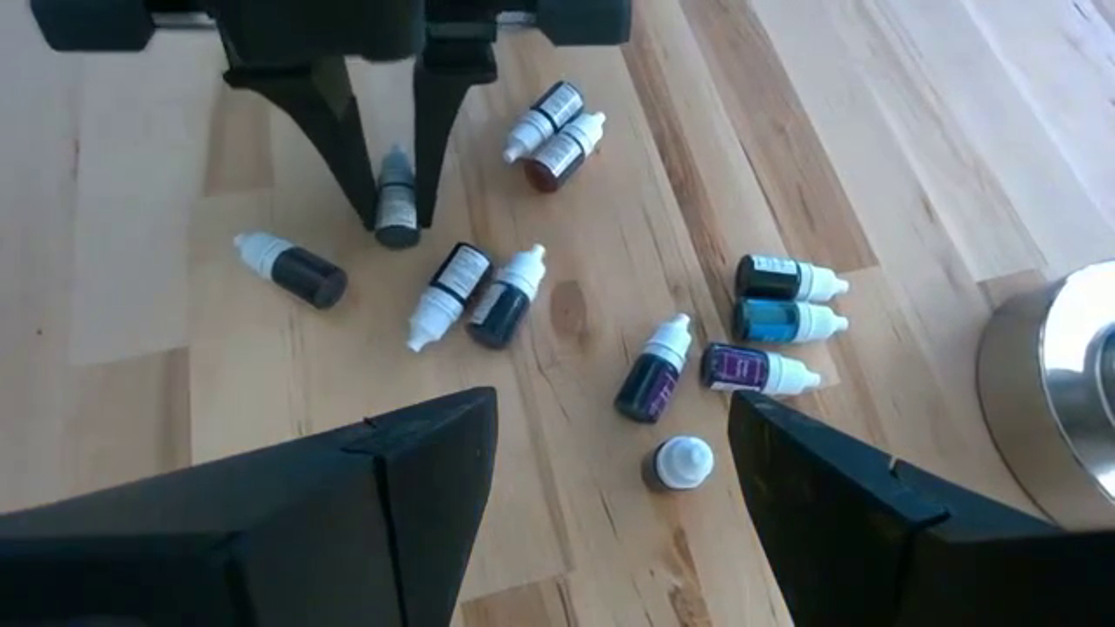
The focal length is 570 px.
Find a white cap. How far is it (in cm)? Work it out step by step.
Position in the image: (683, 460)
Endpoints: (655, 462), (713, 462)
Size in the image = 713 − 655 = 58 px
True size ≈ 2.0 cm
Depth = focal length × true size ÷ size in the image = 570 × 2.0 ÷ 58 = 19.7 cm
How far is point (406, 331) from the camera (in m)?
0.239
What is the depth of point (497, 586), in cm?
20.8
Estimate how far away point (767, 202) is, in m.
0.279
